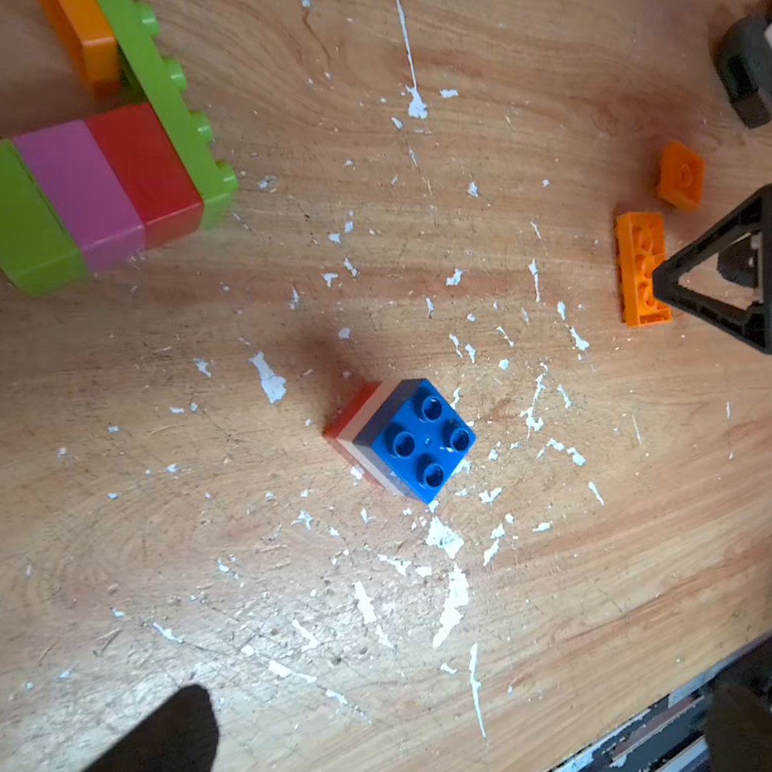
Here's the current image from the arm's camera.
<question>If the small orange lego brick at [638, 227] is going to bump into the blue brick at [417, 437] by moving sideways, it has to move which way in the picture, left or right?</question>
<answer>Left</answer>
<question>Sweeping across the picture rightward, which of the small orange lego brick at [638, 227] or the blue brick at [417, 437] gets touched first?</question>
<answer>The blue brick</answer>
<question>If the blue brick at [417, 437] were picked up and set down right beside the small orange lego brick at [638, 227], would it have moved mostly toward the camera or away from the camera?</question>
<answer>Away from the camera</answer>
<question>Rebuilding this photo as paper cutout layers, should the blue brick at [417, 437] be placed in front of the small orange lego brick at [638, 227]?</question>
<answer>Yes</answer>
